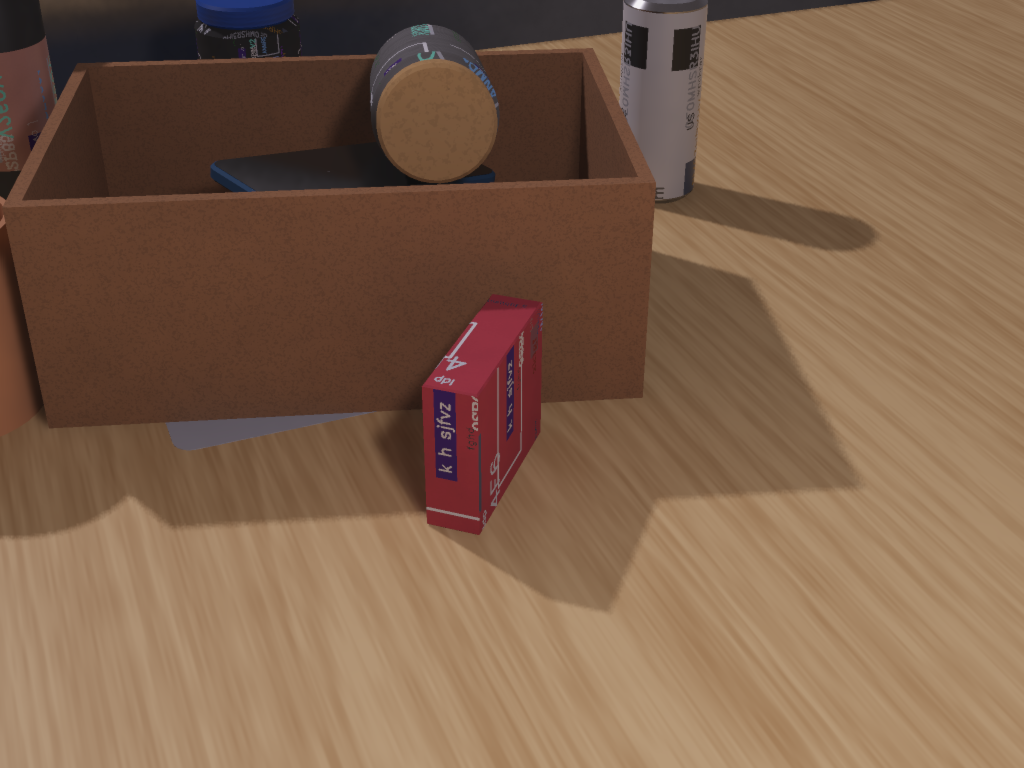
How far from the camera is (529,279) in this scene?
0.66 metres

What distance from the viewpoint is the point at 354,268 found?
2.139 feet

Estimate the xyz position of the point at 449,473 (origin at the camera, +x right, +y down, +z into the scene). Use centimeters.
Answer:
(-2.7, 3.9, 59.7)

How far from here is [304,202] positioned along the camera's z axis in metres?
0.63

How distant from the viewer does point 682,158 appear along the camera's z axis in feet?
2.94

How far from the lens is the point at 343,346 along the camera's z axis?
2.211 feet

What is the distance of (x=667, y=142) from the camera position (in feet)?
2.91

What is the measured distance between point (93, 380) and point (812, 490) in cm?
35.1

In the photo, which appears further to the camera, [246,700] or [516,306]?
[516,306]

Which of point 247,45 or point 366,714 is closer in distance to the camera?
point 366,714

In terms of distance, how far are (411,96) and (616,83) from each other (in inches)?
18.62

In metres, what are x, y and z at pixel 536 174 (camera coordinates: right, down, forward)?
(0.015, -0.129, 0.844)

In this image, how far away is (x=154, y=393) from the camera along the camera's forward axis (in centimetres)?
67.7

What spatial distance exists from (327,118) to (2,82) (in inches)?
7.92

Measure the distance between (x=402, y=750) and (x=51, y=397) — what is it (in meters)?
0.28

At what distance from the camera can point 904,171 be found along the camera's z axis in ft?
3.15

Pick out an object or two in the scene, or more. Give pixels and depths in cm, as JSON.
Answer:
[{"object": "box", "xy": [482, 413], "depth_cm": 58.1}]

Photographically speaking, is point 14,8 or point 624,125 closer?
point 624,125
